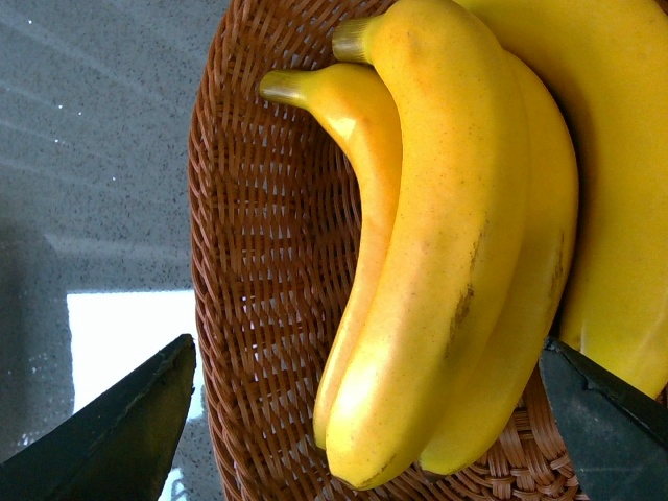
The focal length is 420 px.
Q1. How far in front of the end effector tip, along its axis, is the wicker basket near column 275, row 195? [m] Answer in JSON.
A1. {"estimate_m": 0.133}

Q2. how much do we shift the wrist sideways to center the fingers on the banana near column 444, row 68
[m] Answer in JSON. Count right as positive.
A2. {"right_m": 0.024}

Q3. How far does the arm still need to advance before the fingertips are even with the banana near column 444, row 68? [m] Answer in JSON.
A3. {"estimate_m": 0.058}

Q4. sideways offset the wicker basket near column 275, row 195 vs gripper
[m] Answer in JSON. Positive means right.
A4. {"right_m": -0.040}

Q5. In the tool frame, what's the up-or-down component of the offset to the banana near column 444, row 68 from the tool axis? [m] Answer in JSON. Positive means down.
A5. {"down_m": -0.056}

